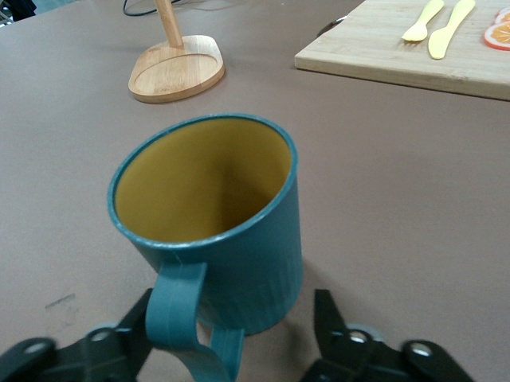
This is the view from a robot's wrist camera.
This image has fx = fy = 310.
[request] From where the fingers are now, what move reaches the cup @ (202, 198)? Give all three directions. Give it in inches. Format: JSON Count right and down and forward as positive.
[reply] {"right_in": -0.9, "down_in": -2.3, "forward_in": 1.0}
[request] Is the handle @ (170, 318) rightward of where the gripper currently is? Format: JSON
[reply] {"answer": false}
